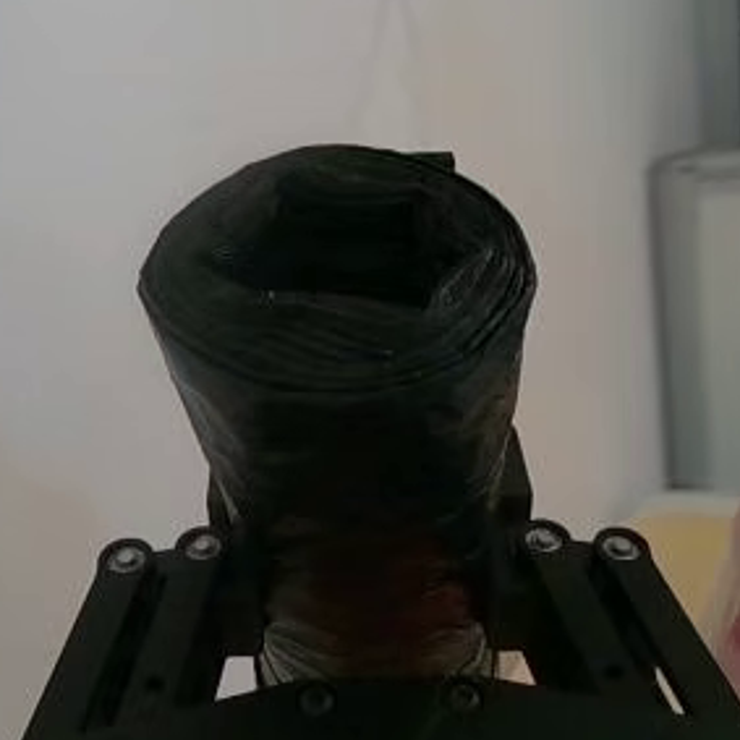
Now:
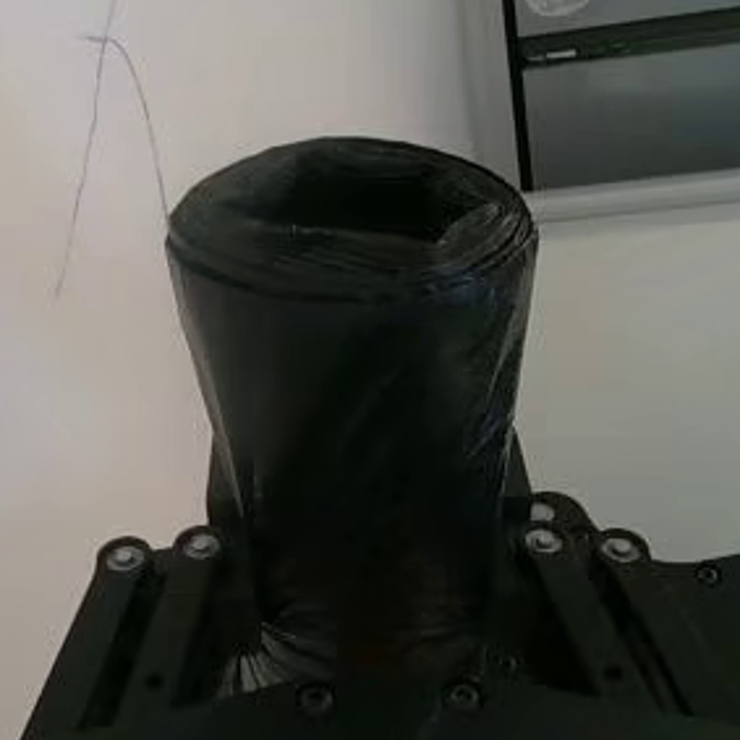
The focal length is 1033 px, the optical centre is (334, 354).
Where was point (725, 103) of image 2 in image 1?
out of view
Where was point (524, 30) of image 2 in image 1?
out of view
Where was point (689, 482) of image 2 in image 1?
out of view
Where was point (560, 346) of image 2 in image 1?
out of view
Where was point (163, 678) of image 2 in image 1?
on the gripper
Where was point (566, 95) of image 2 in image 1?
out of view
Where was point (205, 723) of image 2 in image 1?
on the gripper
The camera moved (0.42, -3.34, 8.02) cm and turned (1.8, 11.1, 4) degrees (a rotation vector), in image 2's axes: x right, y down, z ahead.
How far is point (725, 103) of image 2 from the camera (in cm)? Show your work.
Match in image 1: out of view, so can't triangulate
Estimated depth ≈ 128.1 cm
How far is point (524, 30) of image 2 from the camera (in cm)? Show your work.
Match in image 1: out of view, so can't triangulate
Estimated depth ≈ 127.4 cm
